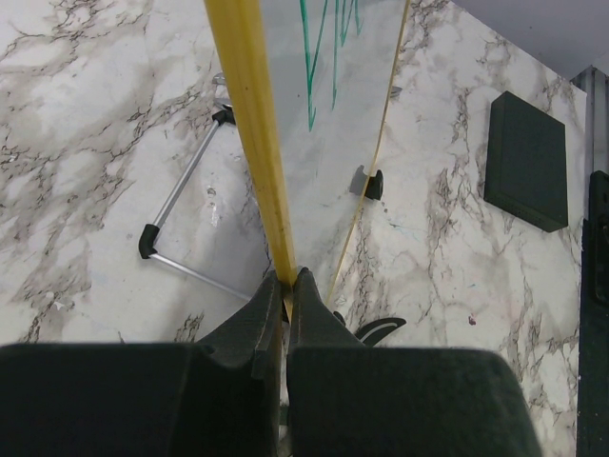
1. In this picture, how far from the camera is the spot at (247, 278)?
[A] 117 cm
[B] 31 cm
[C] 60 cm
[B] 31 cm
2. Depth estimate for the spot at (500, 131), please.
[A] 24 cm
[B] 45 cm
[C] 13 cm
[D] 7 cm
[B] 45 cm
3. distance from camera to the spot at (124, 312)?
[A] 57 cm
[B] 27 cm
[B] 27 cm
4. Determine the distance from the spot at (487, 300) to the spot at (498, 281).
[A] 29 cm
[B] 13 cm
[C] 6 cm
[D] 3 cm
[D] 3 cm
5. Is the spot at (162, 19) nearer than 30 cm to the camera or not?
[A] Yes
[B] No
[B] No
